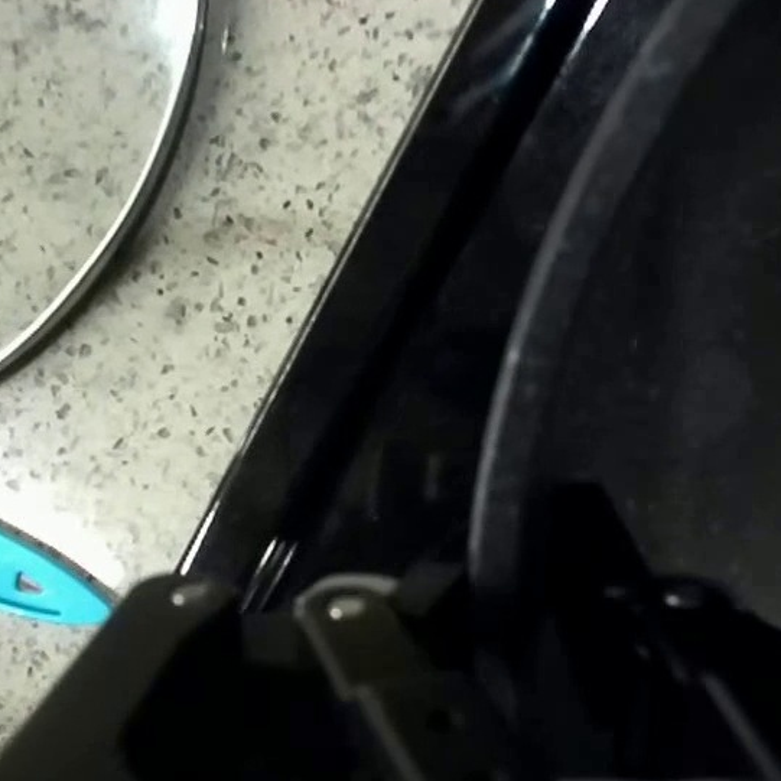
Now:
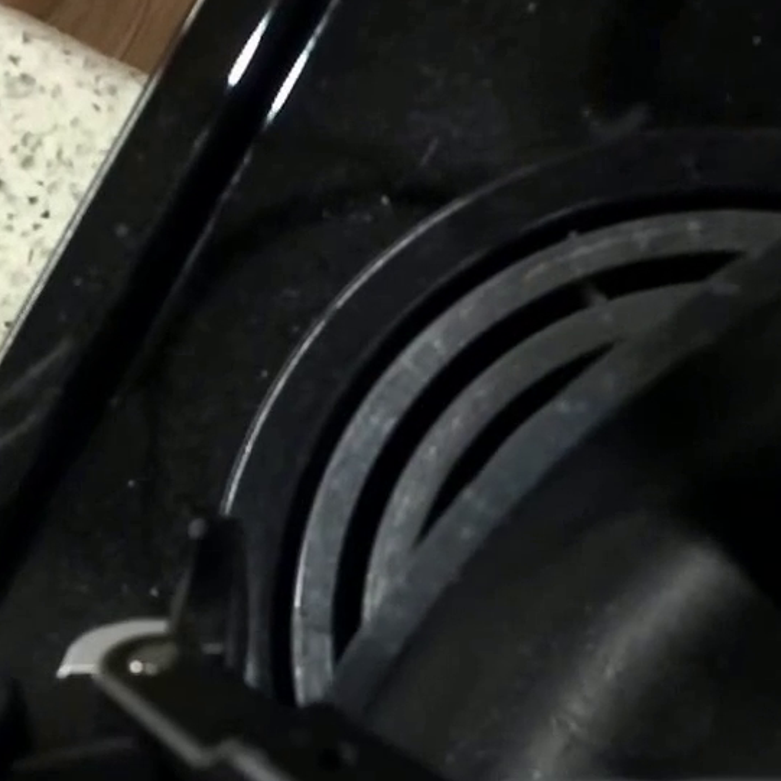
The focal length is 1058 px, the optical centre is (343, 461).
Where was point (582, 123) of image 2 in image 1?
out of view
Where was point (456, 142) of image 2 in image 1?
out of view
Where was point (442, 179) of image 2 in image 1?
out of view
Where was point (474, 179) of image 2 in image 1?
out of view
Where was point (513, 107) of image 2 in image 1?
out of view
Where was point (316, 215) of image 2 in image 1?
out of view
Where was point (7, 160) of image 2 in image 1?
out of view
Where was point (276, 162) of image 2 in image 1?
out of view
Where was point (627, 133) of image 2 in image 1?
out of view
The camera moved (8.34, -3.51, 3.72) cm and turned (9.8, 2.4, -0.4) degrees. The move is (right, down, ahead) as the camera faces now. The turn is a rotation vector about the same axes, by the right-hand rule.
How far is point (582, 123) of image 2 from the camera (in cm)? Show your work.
Same point in image 1: out of view, so can't triangulate
Estimated depth ≈ 20.0 cm
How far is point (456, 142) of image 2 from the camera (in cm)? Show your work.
Same point in image 1: out of view, so can't triangulate
Estimated depth ≈ 20.3 cm
